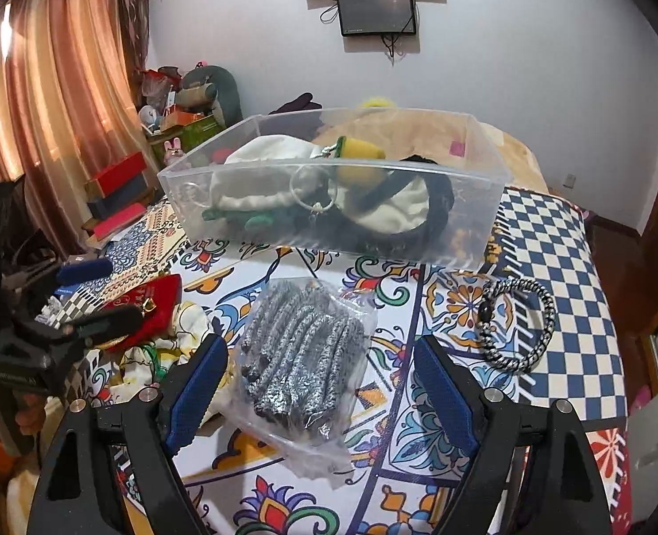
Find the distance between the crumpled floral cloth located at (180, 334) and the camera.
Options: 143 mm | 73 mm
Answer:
143 mm
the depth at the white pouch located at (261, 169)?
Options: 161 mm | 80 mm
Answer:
161 mm
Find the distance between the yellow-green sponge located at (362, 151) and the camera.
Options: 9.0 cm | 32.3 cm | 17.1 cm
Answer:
17.1 cm
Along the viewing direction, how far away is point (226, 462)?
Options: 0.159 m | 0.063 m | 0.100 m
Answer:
0.100 m
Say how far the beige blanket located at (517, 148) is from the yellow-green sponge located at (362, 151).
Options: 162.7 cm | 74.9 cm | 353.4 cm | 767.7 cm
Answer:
74.9 cm
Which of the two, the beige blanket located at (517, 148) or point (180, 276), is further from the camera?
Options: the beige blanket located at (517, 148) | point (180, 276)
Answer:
the beige blanket located at (517, 148)
